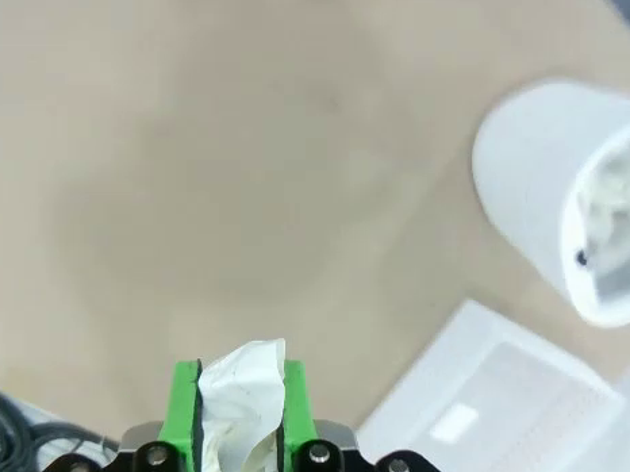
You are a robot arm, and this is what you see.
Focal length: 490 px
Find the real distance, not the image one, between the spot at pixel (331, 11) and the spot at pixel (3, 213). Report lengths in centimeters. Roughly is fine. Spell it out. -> Twenty-nine centimetres.
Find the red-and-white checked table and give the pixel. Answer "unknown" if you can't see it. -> unknown
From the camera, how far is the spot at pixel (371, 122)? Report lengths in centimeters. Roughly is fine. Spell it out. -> Thirty-five centimetres.
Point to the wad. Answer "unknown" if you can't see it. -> (237, 411)
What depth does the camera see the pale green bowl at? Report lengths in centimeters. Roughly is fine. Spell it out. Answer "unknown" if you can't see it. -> unknown
